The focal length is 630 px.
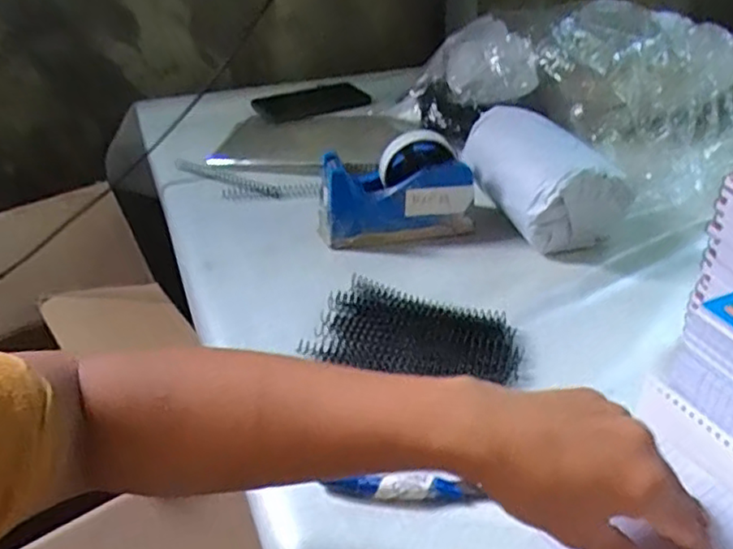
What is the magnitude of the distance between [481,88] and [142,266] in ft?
1.603

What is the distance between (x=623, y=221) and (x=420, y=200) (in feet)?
0.736

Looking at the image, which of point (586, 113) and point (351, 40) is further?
point (351, 40)

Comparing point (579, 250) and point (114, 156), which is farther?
point (114, 156)

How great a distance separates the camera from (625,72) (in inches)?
28.57

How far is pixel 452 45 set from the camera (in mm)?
873

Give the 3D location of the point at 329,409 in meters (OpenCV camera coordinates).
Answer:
(-0.017, 0.062, 0.293)

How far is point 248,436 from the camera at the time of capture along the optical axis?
302mm

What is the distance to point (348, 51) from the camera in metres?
1.177

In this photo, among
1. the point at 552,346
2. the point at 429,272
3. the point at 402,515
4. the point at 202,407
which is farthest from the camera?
the point at 429,272

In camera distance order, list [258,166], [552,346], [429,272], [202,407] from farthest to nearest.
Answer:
[258,166] > [429,272] > [552,346] > [202,407]

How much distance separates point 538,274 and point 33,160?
85.5 centimetres

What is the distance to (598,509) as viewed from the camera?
0.286 metres

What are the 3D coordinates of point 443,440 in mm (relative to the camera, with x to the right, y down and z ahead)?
(34, 74, 278)

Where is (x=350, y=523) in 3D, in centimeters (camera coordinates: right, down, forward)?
(-1.0, 15.9, 40.3)

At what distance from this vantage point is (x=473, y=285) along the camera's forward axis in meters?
0.603

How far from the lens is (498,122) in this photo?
27.52 inches

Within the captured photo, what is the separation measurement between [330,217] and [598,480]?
0.440m

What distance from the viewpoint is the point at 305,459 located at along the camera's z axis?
0.997 ft

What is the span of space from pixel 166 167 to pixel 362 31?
0.548 meters

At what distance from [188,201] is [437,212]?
29.9 cm

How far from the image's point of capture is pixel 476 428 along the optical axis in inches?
11.05

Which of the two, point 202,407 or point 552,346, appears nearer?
point 202,407
